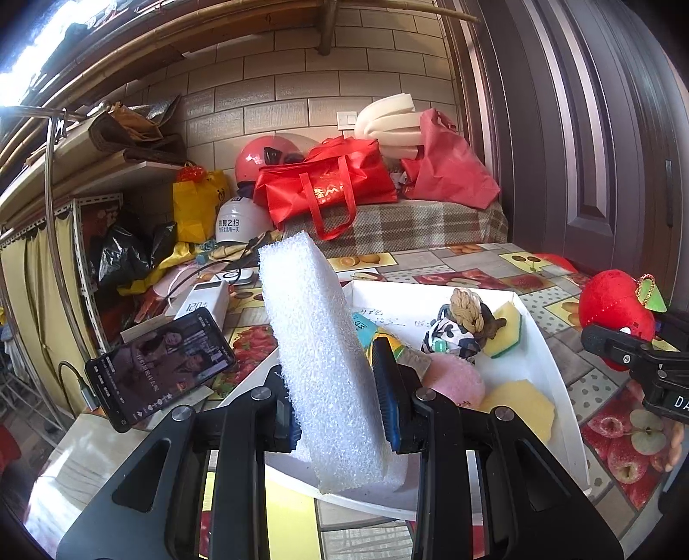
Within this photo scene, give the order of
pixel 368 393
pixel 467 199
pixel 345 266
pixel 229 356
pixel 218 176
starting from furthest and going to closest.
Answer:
pixel 218 176
pixel 467 199
pixel 345 266
pixel 229 356
pixel 368 393

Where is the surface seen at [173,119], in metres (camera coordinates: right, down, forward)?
(-0.758, -0.738, 0.852)

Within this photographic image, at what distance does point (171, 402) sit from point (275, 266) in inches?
8.32

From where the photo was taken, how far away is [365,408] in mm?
74

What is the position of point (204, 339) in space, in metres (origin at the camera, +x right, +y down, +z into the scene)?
(-0.145, 0.060, 0.251)

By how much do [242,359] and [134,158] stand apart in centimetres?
68.4

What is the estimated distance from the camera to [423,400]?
7.5cm

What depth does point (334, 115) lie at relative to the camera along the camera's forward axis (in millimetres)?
944

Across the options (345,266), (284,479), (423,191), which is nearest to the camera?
(284,479)

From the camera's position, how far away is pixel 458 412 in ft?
0.223

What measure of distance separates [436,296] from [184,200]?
0.797m

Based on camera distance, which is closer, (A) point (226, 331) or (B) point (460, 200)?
(A) point (226, 331)

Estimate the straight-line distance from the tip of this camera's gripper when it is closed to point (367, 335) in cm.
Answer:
14.3

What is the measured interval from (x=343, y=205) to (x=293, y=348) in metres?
0.682

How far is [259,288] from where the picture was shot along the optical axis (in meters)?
0.521

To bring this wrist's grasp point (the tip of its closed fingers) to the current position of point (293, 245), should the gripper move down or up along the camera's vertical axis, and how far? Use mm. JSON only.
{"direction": "up", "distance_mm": 48}

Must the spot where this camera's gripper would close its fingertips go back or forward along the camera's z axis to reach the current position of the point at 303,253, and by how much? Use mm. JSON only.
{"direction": "back", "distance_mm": 39}

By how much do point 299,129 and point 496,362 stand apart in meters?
1.061

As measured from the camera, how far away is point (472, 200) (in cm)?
70.6

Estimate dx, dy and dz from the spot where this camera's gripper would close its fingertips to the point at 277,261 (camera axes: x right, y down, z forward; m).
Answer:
(-0.022, -0.042, -0.039)

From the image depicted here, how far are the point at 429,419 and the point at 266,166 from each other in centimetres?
79.1

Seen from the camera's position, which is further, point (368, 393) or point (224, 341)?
point (224, 341)

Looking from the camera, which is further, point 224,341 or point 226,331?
point 226,331

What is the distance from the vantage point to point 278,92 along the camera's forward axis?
88.7 cm

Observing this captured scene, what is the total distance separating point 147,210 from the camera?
913mm

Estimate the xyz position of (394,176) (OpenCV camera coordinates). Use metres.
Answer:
(0.193, -0.382, 0.897)

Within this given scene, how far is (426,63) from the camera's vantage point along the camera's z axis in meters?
0.878
